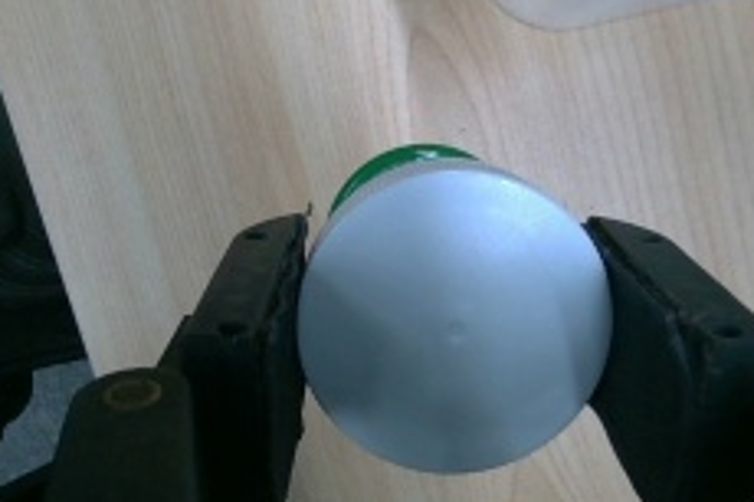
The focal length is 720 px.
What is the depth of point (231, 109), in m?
0.23
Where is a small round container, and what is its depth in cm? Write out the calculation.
Location: (454, 316)
Opposite edges: (312, 253), (594, 385)
Apparent span = √((594 - 312)² + (385 - 253)²) = 311 px
Physical span ≈ 3.7 cm
Depth = focal length · physical span / apparent span = 720 · 3.7 / 311 = 8.6 cm
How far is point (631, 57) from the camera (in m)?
0.23
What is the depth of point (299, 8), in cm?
22.4
